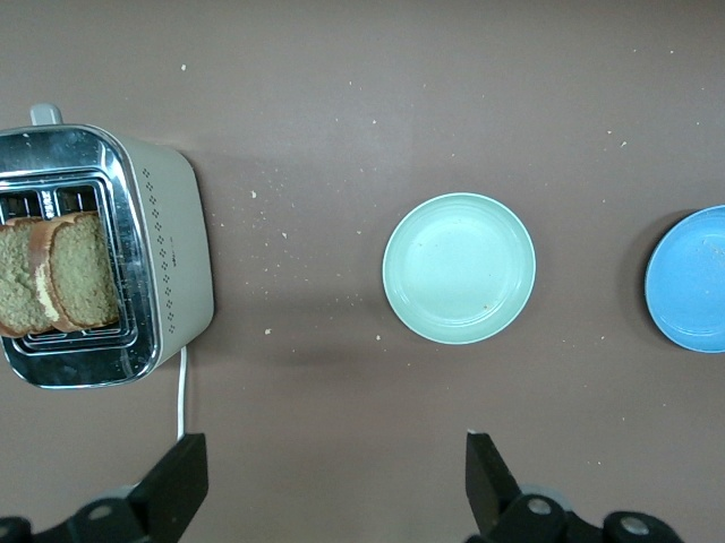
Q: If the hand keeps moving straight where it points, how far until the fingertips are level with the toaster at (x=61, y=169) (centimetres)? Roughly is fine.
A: 24 cm
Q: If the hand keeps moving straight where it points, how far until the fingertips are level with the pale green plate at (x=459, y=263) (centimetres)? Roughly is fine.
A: 42 cm
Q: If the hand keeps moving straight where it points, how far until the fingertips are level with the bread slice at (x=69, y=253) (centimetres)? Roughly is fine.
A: 22 cm
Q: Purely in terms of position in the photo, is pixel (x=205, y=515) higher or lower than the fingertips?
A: lower
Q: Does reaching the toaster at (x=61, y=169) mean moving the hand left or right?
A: left
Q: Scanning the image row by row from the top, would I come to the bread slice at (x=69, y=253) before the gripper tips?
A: yes
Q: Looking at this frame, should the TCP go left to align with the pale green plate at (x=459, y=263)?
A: no
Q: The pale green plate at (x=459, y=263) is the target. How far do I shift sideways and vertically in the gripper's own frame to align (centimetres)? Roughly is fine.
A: right by 13 cm; up by 4 cm
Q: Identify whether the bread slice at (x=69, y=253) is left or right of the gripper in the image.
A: left
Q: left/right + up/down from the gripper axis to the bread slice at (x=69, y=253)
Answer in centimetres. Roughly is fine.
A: left by 25 cm; up by 6 cm
